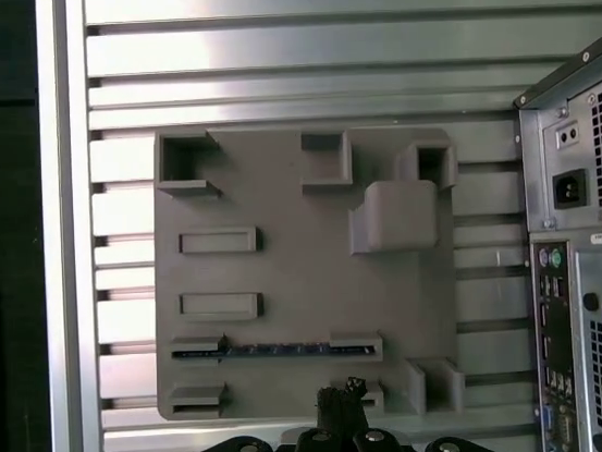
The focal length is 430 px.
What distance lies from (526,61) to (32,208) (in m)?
1.20

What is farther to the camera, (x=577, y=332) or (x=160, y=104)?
(x=160, y=104)

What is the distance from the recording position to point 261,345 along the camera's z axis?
302 millimetres

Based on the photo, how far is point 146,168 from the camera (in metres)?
0.32

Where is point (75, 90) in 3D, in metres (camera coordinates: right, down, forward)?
(-0.168, -0.100, 0.326)

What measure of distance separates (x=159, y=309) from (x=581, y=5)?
39.3 centimetres

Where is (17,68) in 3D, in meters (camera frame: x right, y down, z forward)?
(-0.753, -0.420, 1.168)

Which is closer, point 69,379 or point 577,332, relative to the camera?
point 577,332

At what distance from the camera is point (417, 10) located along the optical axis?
328mm

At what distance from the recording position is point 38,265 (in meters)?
1.13

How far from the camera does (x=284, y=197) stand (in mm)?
313

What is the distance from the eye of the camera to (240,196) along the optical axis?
31.3 centimetres

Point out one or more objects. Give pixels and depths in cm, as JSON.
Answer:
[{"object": "grey fixture plate", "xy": [293, 266], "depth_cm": 31.0}]

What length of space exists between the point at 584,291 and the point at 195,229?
249mm

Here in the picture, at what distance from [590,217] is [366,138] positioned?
0.15 metres

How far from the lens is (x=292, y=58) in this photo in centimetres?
32.5

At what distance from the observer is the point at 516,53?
1.071 ft
